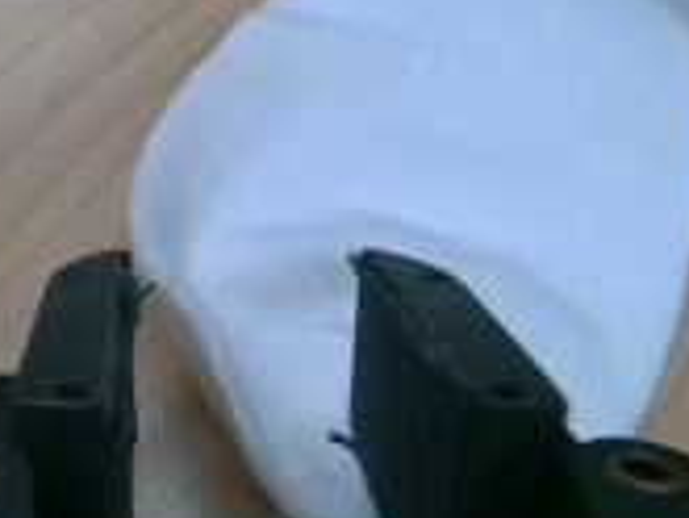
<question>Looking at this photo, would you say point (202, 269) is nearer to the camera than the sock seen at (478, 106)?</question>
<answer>Yep.</answer>
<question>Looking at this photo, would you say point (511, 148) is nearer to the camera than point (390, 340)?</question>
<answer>Nope.</answer>
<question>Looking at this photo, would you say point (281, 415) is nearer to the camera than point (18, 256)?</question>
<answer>Yep.</answer>
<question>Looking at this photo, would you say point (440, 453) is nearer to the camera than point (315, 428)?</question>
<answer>Yep.</answer>
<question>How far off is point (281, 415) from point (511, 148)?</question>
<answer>2.5 inches.</answer>
